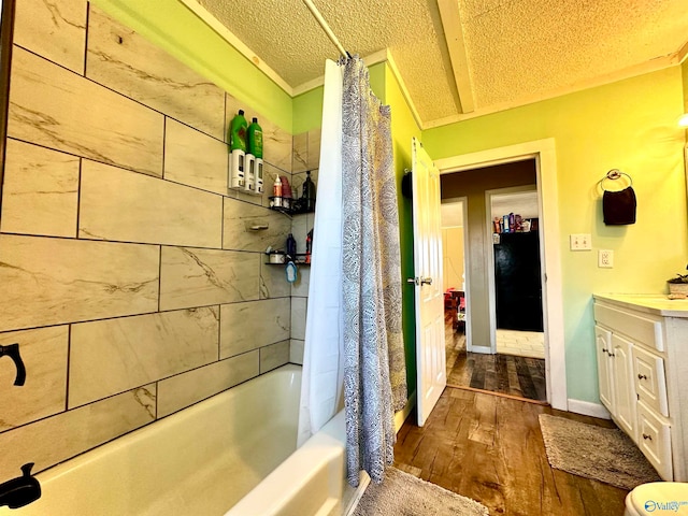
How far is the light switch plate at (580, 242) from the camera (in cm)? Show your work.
Endpoints: (569, 242), (591, 242)
Actual span ≈ 16.0 cm
Apparent span = 591 - 569 = 22 px
Focal length ≈ 270 px
Distance = focal length · actual span / apparent span = 270 · 16.0 / 22 = 196.4 cm
